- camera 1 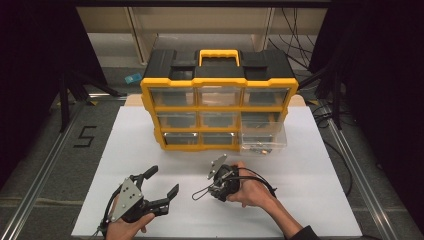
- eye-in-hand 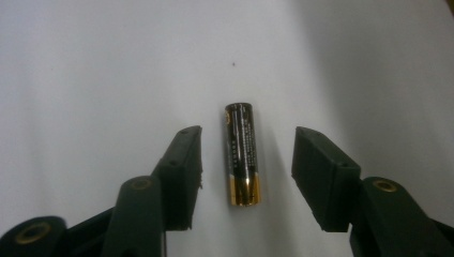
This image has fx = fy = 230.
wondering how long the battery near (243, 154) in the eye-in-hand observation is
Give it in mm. 49
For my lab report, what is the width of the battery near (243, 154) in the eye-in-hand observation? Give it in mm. 14
